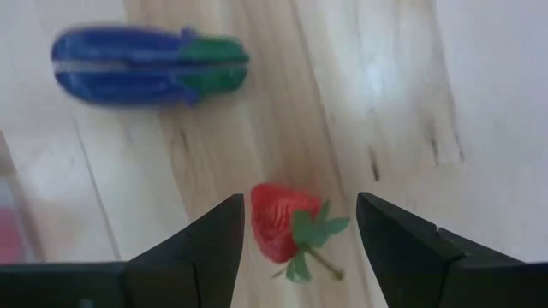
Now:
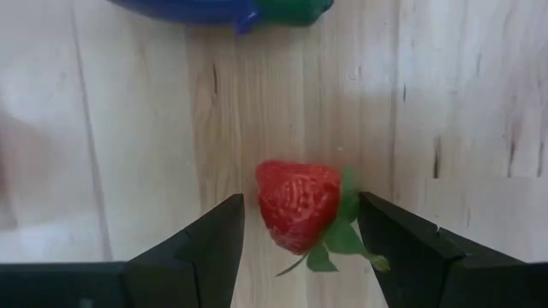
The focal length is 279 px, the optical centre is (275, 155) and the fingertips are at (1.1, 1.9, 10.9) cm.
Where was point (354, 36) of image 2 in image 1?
[282, 88]
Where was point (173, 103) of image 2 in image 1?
[157, 166]
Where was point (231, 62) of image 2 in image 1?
[194, 126]
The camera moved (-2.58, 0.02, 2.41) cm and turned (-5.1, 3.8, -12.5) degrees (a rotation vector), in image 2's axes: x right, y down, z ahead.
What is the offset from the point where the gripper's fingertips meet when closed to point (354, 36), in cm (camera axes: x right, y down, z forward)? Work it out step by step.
Match in image 1: (282, 88)
Lens distortion: small
Corrected for the turn = (282, 88) rotated by (5.1, -3.8, 12.5) degrees = (281, 63)
Parallax in x = 281 - 354 = -73 px
Pixels from centre = 281 - 275 = 6 px
Depth = (focal length * move right - pixels from centre * move ahead) / parallax = (279 * (-2.58) - 6 * 2.41) / (-73) = (-719.82 - 14.46) / (-73) = -734.28 / (-73) = 10.1 cm
Right of the camera = (x - centre x) * depth / focal length = (354 - 275) * 10.1 / 279 = 2.9 cm
Down from the camera = (y - centre y) * depth / focal length = (36 - 155) * 10.1 / 279 = -4.3 cm
From the fingertips = (right, down, depth) - fingertips = (2.9, -4.3, 10.1) - (1.1, 1.9, 10.9) = (1.8, -6.2, -0.8) cm
Between the fingers? no
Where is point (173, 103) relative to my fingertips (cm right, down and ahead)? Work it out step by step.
Match in image 1: (157, 166)
Lens distortion: small
Corrected for the turn = (157, 166) rotated by (5.1, -3.8, 12.5) degrees = (137, 112)
Parallax in x = 137 - 173 = -36 px
Pixels from centre = 137 - 275 = -138 px
Depth = (focal length * move right - pixels from centre * move ahead) / parallax = (279 * (-2.58) - (-138) * 2.41) / (-36) = (-719.82 - (-332.58)) / (-36) = -387.24 / (-36) = 10.8 cm
Right of the camera = (x - centre x) * depth / focal length = (173 - 275) * 10.8 / 279 = -3.9 cm
Down from the camera = (y - centre y) * depth / focal length = (103 - 155) * 10.8 / 279 = -2.0 cm
From the fingertips = (right, down, depth) - fingertips = (-3.9, -2.0, 10.8) - (1.1, 1.9, 10.9) = (-5.0, -3.9, -0.1) cm
Between the fingers? no
